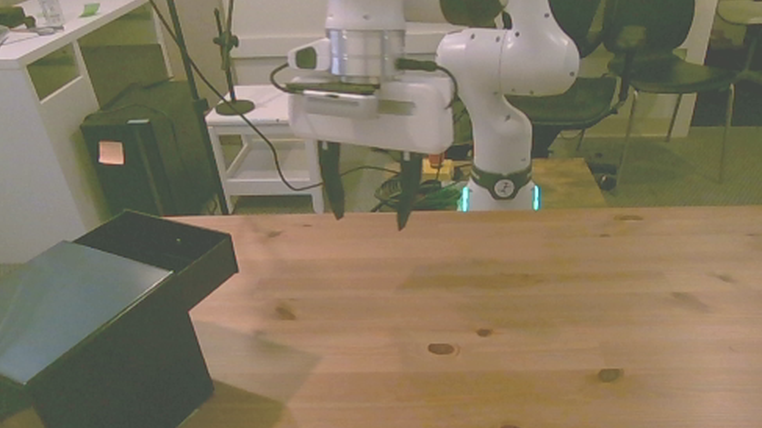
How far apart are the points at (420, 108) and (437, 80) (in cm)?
3.3
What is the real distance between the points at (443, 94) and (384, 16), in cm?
9.7
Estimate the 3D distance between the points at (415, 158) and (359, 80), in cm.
10.2
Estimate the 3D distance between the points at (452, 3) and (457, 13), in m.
0.012
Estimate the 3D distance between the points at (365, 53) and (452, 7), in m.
0.112
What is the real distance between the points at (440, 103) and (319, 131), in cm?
15.4
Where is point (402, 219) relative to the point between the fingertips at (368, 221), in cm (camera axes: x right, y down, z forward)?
4.2, 0.0, -2.6
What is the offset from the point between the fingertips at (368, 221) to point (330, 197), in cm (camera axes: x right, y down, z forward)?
-4.5, -2.8, -0.1
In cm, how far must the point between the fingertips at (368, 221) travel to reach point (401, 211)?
5.7
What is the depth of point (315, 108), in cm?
69.4
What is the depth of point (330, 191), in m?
0.734
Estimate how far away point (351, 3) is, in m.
0.605
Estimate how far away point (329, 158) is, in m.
0.718
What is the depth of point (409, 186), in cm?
69.3
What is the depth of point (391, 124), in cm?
65.6
